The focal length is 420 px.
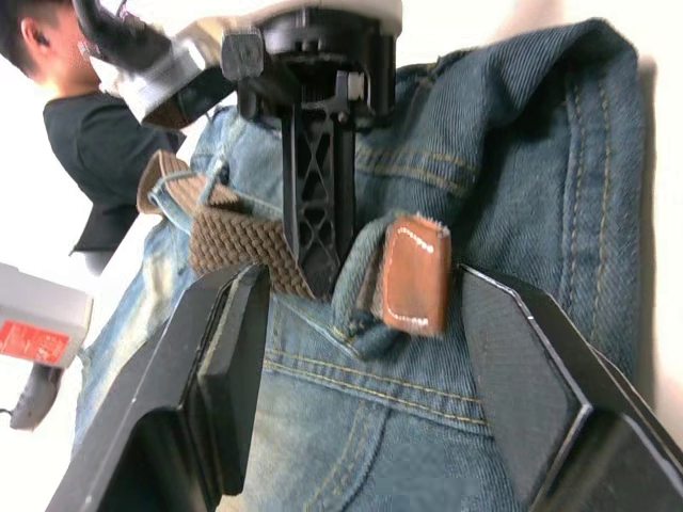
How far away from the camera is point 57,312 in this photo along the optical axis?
56.3 centimetres

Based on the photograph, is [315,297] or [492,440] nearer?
[492,440]

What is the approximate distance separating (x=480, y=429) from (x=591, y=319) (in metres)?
0.037

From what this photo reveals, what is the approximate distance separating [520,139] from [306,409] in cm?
12.7

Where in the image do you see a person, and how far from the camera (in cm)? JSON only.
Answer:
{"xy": [97, 149], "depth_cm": 82.3}

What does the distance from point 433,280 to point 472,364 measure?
0.027 meters

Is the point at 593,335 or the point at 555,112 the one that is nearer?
the point at 593,335

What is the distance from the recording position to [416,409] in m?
0.122

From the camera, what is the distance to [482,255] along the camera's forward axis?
0.124 meters

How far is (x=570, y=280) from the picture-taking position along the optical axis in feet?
0.343

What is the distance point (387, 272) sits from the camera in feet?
0.477

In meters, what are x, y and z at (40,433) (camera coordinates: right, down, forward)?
(-0.403, 0.241, 0.559)

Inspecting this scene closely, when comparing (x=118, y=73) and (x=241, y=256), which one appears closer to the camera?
(x=118, y=73)

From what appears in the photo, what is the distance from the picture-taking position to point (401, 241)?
142 mm

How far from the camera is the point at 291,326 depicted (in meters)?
0.187

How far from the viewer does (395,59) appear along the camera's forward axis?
146 millimetres

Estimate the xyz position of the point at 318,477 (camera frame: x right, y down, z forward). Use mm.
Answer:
(-7, 79, 149)

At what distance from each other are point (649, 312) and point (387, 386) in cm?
7.4
